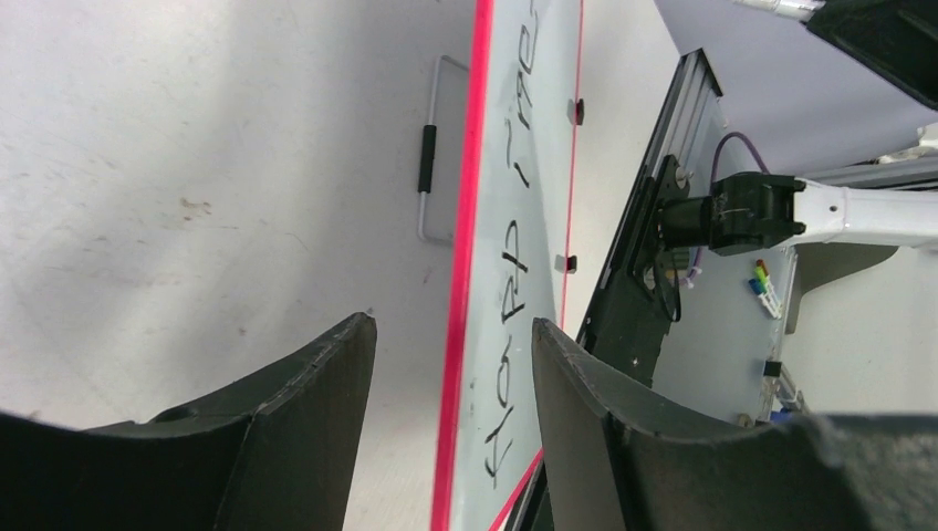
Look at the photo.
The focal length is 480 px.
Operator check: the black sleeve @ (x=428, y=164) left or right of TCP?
It's left for the black sleeve @ (x=428, y=164).
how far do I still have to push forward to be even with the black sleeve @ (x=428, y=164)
0.219m.
